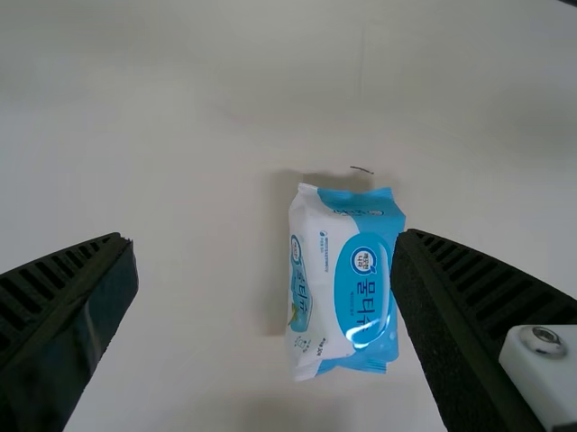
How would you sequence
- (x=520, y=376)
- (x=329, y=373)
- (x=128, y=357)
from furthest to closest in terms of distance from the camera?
(x=329, y=373) > (x=128, y=357) > (x=520, y=376)

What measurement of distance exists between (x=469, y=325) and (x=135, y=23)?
0.27 metres

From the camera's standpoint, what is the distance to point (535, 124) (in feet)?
1.18

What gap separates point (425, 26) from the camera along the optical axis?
310mm

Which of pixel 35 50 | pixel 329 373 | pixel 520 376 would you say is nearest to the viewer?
pixel 520 376

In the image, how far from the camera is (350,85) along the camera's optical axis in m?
0.29

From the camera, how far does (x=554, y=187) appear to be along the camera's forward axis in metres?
0.38

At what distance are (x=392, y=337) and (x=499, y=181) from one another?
20.6 centimetres

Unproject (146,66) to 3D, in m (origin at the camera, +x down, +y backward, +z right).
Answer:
(-0.100, -0.242, -0.098)

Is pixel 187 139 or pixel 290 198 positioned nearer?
pixel 187 139

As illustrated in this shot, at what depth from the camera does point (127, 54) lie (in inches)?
9.35

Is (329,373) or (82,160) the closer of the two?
(82,160)

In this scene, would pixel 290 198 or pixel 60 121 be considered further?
pixel 290 198

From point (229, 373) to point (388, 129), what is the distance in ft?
0.80

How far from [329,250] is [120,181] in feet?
0.50

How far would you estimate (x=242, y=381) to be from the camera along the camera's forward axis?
283 millimetres

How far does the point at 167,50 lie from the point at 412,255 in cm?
22.6

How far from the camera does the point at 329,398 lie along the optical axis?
12.17 inches

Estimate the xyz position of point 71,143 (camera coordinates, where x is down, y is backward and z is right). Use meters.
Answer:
(-0.044, -0.232, -0.144)

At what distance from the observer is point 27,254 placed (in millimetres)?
229

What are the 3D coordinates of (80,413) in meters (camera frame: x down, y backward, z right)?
(0.144, -0.247, -0.147)

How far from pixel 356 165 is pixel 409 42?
11.9cm

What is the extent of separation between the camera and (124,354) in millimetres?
253
